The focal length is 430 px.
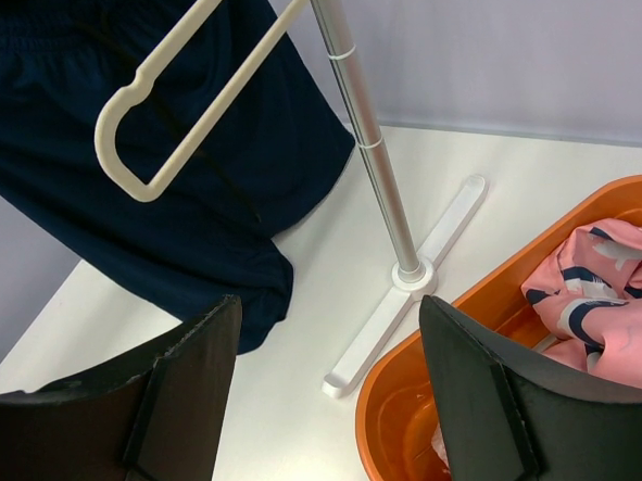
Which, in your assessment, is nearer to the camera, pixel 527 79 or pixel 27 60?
pixel 27 60

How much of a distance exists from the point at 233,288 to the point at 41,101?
0.925 ft

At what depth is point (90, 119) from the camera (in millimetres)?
366

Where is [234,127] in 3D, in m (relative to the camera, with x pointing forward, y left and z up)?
(0.512, 0.103, 0.134)

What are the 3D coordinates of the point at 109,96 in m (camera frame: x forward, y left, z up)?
(0.369, 0.181, 0.123)

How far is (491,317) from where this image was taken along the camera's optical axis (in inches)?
15.84

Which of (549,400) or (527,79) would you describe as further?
(527,79)

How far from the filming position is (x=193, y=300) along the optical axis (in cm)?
50.8

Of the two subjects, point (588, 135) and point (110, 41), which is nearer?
point (110, 41)

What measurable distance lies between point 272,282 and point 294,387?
0.466 feet

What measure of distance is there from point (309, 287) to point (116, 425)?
1.799 feet

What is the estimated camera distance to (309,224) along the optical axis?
2.238ft

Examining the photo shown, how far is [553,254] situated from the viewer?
0.386 m

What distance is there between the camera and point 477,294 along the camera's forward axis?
1.201ft

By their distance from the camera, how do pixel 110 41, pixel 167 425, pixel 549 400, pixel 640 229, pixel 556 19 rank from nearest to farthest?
1. pixel 549 400
2. pixel 167 425
3. pixel 110 41
4. pixel 640 229
5. pixel 556 19

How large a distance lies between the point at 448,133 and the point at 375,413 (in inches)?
20.08

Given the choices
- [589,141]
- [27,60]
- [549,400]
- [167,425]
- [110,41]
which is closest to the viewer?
[549,400]

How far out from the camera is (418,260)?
527 millimetres

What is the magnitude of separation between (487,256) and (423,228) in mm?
99

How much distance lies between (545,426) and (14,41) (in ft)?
1.329

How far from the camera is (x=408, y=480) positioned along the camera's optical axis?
1.316 feet

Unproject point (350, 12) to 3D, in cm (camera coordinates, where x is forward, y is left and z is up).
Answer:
(63.8, -4.4, 34.0)

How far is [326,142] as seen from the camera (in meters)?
0.686
